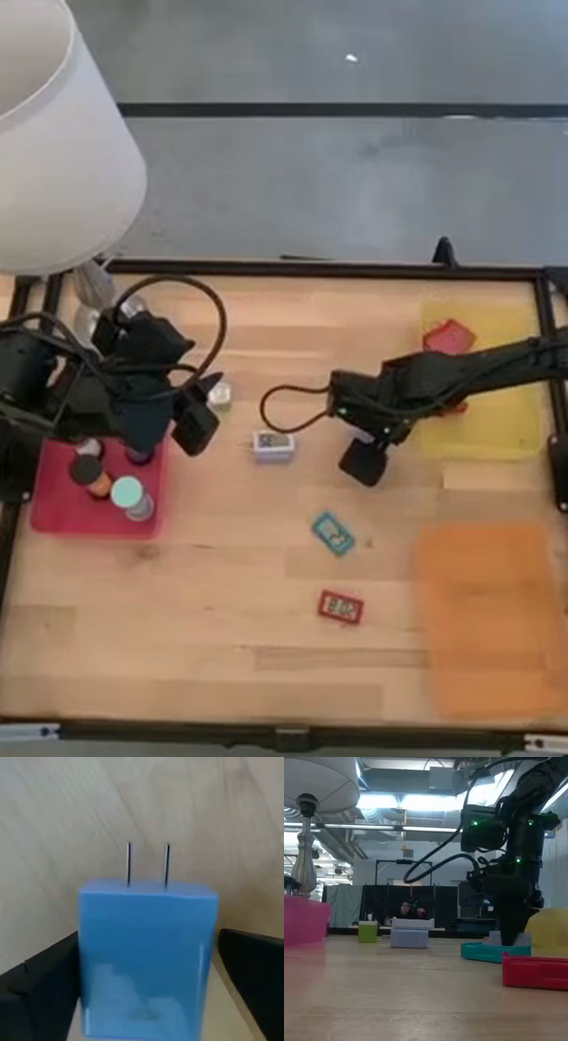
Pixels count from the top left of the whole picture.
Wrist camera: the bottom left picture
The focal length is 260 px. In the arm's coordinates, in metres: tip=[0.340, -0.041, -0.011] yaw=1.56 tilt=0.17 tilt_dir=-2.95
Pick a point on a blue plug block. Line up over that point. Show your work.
Blue plug block: pixel (147, 927)
Spot straight below the gripper: (157, 941)
Error right in the image ~ -0.005 m
Error up in the image ~ 0.014 m
Image right, in the arm's axes = (cos(yaw), sin(yaw)) = (cos(1.56), sin(1.56)) = (0.011, 1.000)
Image up, in the arm's axes = (-sin(yaw), cos(yaw)) = (-1.000, 0.011)
Move = error right * image right + error up * image up = -0.005 * (0.011, 1.000) + 0.014 * (-1.000, 0.011) = (-0.014, -0.005) m
New position = tip + move = (0.340, -0.041) + (-0.014, -0.005) = (0.326, -0.046) m
Length of the move = sqrt((-0.014)**2 + (-0.005)**2) = 0.015 m
Lined up already (within 0.02 m)? 0.015 < 0.02, so yes
